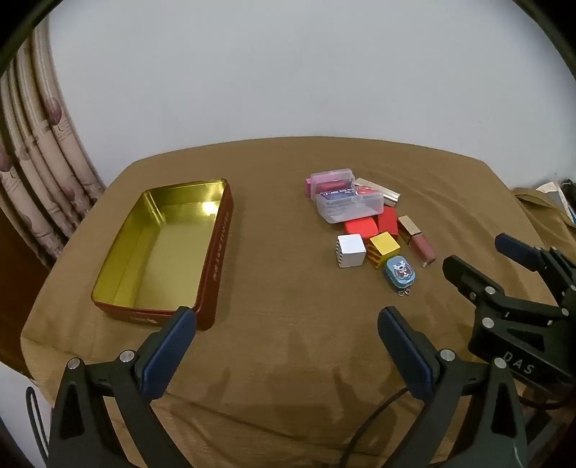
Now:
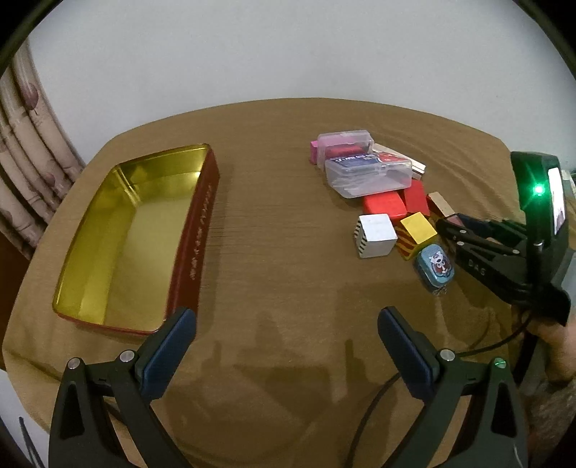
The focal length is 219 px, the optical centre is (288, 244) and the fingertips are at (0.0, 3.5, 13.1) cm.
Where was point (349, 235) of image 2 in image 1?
[332, 251]
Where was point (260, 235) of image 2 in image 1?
[265, 252]
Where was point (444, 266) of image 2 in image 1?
[405, 272]
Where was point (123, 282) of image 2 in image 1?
[149, 288]
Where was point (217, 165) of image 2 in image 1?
[232, 196]
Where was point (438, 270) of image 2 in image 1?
[400, 274]
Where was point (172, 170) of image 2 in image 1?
[194, 198]
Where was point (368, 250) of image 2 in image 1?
[345, 261]
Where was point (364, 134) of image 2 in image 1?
[348, 172]
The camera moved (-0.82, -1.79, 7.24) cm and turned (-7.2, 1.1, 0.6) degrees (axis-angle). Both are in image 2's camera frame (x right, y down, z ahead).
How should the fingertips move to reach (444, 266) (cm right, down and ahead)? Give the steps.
Match in image 1: (405, 272)
Lens distortion: too large to triangulate
Depth ≈ 16.5 cm
Right of the camera ≈ 14.5 cm
Down from the camera ≈ 2.0 cm
Offset = (right, down, depth) − fingertips = (14.5, 2.0, 16.5) − (0.0, 3.5, 13.1) = (14.5, -1.5, 3.4) cm
Between the fingers? no
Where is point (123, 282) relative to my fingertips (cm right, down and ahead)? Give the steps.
Match in image 1: (149, 288)
Lens distortion: too large to triangulate
Depth ≈ 19.9 cm
Right of the camera ≈ -19.3 cm
Down from the camera ≈ 4.4 cm
Offset = (right, down, depth) − fingertips = (-19.3, 4.4, 19.9) − (0.0, 3.5, 13.1) = (-19.3, 0.9, 6.8) cm
Between the fingers? no
